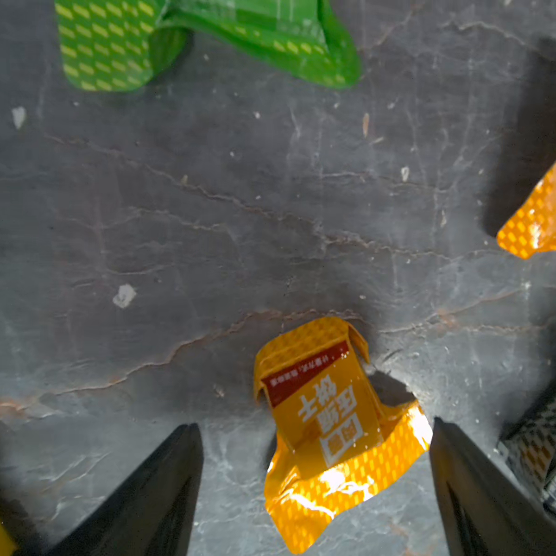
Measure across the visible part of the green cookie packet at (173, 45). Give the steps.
True size ≈ 8.0 cm
Edges: (60, 45), (354, 45)
Apparent size = 354 - 60 = 294 px
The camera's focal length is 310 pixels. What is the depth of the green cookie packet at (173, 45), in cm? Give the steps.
Depth = focal length · true size / apparent size = 310 · 8.0 / 294 = 8.4 cm
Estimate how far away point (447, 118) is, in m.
0.11
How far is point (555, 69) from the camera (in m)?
0.12
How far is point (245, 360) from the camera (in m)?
0.12
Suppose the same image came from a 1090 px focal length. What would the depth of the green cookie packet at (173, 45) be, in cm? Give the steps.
Depth = focal length · true size / apparent size = 1090 · 8.0 / 294 = 29.7 cm
